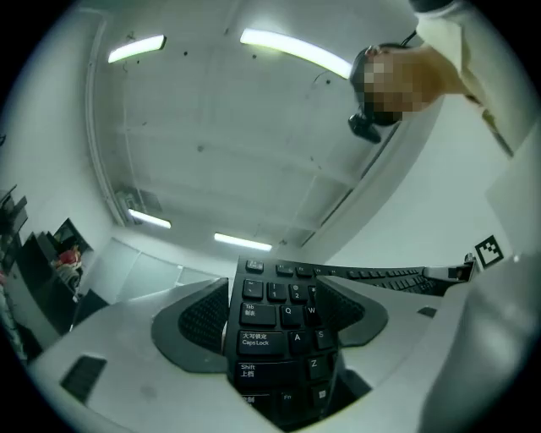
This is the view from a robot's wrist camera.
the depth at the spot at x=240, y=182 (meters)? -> 2.470 m
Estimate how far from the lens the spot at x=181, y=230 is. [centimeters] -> 295.2 cm
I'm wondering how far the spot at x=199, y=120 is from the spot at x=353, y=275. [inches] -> 99.4 in
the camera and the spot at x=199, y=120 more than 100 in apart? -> no
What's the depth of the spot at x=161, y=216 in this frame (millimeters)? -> 2949 mm
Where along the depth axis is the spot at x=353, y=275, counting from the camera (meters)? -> 0.116 m
